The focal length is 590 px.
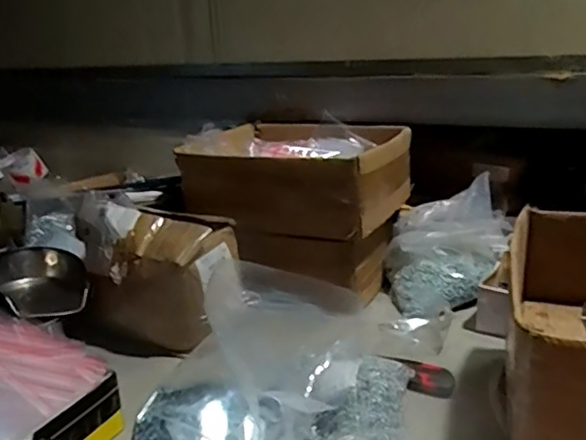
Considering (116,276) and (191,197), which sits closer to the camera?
(116,276)

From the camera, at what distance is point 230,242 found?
83.0 centimetres

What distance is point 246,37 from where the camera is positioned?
120.6cm

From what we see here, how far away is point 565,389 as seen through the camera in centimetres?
42.8

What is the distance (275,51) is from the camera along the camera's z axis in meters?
1.22

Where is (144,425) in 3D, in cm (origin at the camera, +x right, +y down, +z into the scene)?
(-14.1, 19.5, 55.9)

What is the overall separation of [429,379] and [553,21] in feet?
1.84

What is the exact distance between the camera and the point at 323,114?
104.9cm

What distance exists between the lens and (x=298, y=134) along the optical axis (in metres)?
1.07

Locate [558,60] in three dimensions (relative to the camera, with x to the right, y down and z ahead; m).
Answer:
(0.381, -0.229, 0.845)

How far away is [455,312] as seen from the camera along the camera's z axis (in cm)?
84.9

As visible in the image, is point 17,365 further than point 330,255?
No

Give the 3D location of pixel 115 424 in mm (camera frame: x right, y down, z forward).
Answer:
(-192, 221, 637)

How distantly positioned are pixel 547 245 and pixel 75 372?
544 millimetres

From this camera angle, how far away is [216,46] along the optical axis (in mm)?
1218

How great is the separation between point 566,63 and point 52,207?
859 mm

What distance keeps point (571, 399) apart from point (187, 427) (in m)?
0.33

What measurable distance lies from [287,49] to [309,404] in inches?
35.36

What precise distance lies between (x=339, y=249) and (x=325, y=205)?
0.259 feet

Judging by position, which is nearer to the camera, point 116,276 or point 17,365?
point 17,365

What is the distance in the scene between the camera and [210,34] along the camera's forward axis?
121.4cm

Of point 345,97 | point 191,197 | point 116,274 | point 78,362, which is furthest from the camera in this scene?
point 345,97

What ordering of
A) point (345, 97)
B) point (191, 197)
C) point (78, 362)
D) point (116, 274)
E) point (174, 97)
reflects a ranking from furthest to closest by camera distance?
1. point (174, 97)
2. point (345, 97)
3. point (191, 197)
4. point (116, 274)
5. point (78, 362)
